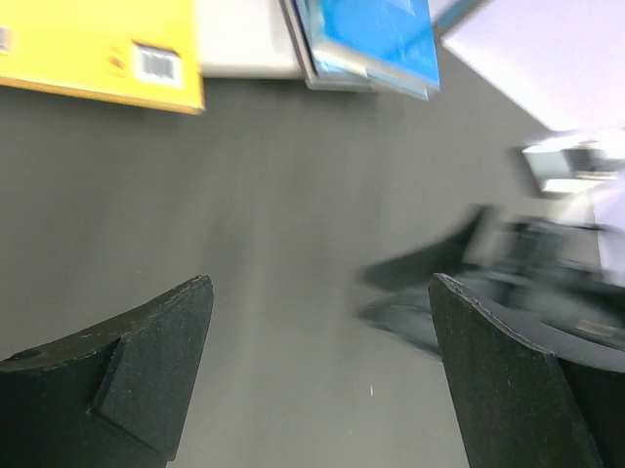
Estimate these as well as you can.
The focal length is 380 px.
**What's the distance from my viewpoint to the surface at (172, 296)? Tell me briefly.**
Roughly 118 mm from the viewpoint.

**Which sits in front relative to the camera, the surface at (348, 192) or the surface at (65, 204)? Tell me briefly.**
The surface at (65, 204).

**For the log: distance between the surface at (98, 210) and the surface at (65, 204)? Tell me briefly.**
About 23 mm, straight-line.

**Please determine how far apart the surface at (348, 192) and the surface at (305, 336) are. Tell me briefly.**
Best guess: 178 mm.

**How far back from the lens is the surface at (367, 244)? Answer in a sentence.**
It's roughly 456 mm from the lens.

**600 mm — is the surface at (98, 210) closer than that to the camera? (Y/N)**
Y

